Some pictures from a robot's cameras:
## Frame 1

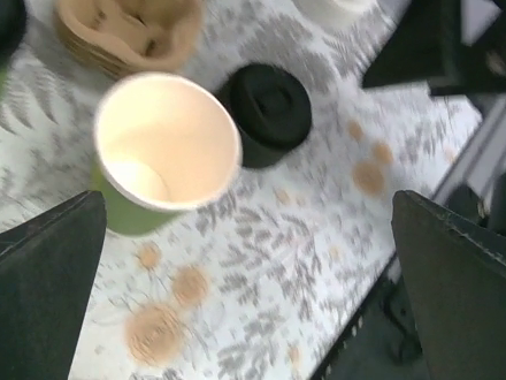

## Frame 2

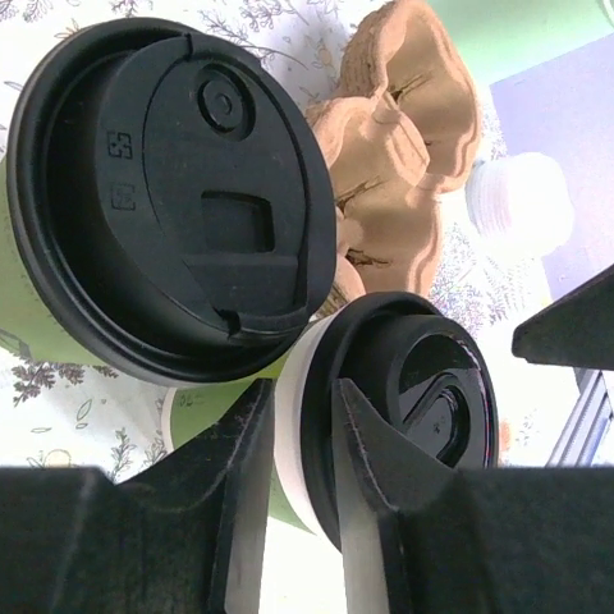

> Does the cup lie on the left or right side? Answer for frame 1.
left
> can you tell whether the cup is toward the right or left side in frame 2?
right
